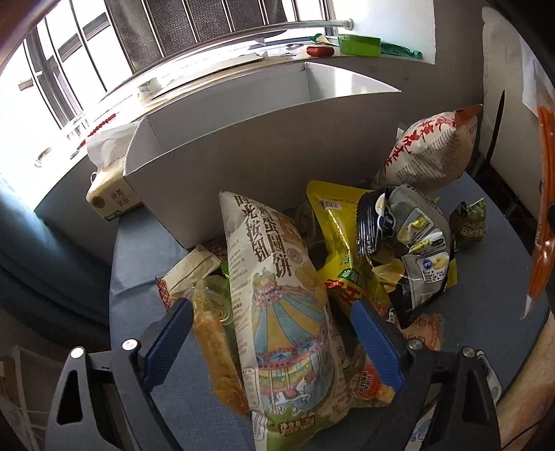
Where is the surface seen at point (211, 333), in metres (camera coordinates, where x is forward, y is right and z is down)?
(0.108, -0.035, 0.053)

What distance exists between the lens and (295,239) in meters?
0.134

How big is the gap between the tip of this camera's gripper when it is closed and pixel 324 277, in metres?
0.040

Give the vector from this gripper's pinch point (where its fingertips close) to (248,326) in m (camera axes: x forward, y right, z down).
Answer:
(-0.024, -0.013, 0.011)

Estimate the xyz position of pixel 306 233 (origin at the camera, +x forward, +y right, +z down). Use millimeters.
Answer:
(190, 29, -6)

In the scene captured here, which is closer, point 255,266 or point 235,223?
point 255,266

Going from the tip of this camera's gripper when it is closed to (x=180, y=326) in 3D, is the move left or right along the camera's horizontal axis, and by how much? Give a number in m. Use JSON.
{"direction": "left", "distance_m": 0.044}

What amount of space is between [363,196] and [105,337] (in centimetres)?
75.2

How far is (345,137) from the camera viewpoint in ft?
0.587

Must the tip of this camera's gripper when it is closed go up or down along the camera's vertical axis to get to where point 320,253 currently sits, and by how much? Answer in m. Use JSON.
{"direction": "up", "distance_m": 0.024}

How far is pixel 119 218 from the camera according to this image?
310mm

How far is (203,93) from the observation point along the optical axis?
258 millimetres

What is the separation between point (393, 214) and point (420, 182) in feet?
0.200

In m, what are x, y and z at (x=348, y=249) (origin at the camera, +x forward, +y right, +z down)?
(0.139, 0.051, 0.006)

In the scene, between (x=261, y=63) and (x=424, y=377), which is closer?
(x=424, y=377)

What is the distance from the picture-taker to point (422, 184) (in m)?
0.138

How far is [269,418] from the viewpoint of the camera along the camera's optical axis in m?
0.071

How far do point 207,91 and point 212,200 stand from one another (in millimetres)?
211

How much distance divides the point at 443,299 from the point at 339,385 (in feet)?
0.475

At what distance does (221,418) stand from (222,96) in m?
0.403

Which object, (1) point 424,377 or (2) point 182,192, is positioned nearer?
(1) point 424,377

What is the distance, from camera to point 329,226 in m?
0.164

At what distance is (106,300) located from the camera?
0.443 metres

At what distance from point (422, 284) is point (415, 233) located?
0.103 feet

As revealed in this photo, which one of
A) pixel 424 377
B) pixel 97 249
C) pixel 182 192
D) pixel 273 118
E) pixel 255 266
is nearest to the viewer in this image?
pixel 424 377

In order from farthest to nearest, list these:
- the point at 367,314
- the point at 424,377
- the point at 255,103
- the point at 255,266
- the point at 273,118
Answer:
1. the point at 255,103
2. the point at 273,118
3. the point at 255,266
4. the point at 367,314
5. the point at 424,377

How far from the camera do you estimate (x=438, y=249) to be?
0.101 m
